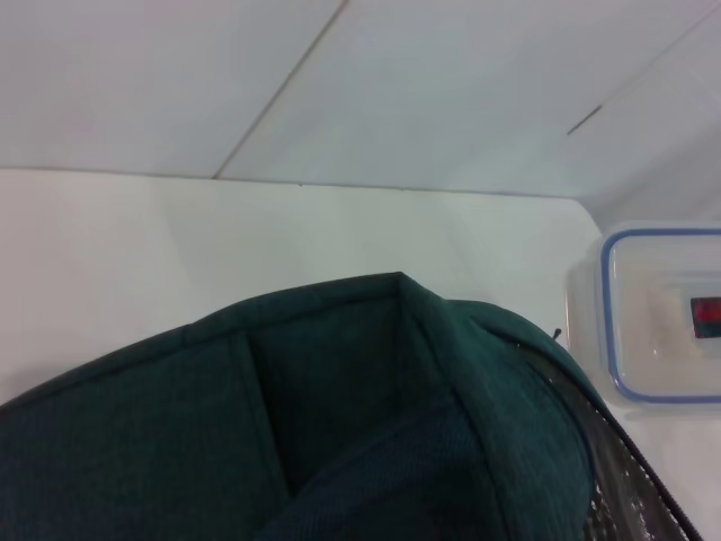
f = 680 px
Is the separation between the point at (522, 52) and the camera under 100 cm? Reply YES or NO.
YES
Is the distance from the camera to the point at (434, 248) smaller than the distance from the camera to the point at (508, 38)? Reply YES or NO.
NO
Distance, the point at (522, 52) to the point at (459, 175) (cm)? Digits only.
18.0
Figure out whether the point at (62, 166) or the point at (660, 77) is nearer the camera.
point at (62, 166)
What's the camera's distance to the point at (459, 175) (cm)? Digits only.
69.7
depth from camera for the point at (436, 35)
(Unit: cm) Digits only.
46.9
